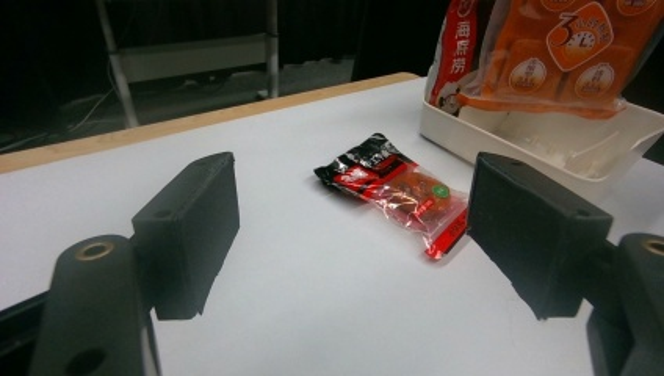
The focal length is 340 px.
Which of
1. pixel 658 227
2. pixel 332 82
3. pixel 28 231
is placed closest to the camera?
pixel 28 231

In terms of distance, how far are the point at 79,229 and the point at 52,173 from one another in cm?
10.2

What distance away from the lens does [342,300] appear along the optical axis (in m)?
0.255

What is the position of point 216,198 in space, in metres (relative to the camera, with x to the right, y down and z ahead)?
(-0.030, 0.002, 0.088)

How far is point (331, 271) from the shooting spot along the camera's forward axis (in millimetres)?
275

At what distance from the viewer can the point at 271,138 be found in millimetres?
431

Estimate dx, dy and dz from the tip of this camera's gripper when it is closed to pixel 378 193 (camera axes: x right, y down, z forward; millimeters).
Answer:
(41, 10, 230)

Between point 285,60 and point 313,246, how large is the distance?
7.948ft

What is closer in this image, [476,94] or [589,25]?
[589,25]

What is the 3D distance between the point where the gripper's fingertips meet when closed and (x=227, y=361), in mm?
169

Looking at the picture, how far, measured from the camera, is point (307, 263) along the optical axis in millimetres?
278

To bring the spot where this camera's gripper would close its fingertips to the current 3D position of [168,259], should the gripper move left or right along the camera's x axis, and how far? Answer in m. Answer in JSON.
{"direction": "left", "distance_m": 0.039}

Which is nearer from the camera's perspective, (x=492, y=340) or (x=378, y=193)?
(x=492, y=340)

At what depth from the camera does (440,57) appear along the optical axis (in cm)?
40.2

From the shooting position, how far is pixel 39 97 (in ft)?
4.608

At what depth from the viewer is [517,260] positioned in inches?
3.40

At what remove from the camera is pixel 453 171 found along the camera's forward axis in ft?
1.342

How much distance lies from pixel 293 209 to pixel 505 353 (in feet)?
0.677

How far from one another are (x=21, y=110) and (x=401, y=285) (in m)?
1.802

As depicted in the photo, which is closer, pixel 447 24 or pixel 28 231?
pixel 28 231

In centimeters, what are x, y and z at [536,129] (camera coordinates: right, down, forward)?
(27.9, -8.1, 46.2)

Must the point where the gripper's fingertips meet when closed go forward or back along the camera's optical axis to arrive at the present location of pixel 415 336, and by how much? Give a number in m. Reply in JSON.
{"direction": "forward", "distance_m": 0.129}

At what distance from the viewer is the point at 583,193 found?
1.074 feet

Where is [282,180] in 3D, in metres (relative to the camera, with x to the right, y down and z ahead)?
(-0.053, -0.008, 0.364)

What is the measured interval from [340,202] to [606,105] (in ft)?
1.021

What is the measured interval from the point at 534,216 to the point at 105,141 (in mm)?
455

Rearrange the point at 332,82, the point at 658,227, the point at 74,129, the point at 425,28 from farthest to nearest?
the point at 332,82 → the point at 74,129 → the point at 425,28 → the point at 658,227
